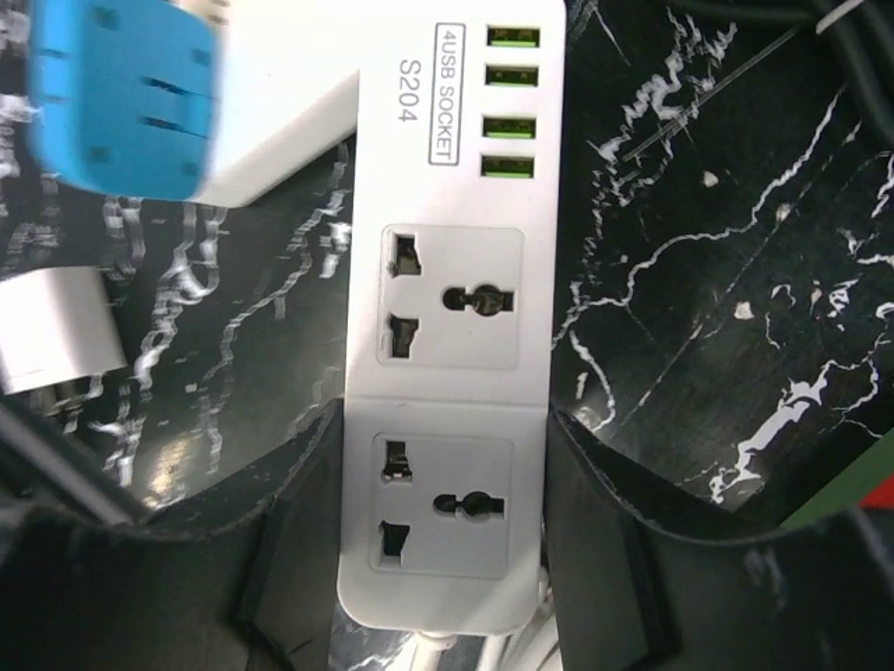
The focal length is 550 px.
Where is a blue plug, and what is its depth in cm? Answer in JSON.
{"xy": [119, 69], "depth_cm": 16.7}
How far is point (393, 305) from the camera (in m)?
0.131
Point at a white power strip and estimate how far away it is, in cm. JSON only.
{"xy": [461, 76], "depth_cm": 13.0}
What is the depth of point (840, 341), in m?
0.189
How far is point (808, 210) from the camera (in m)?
0.186
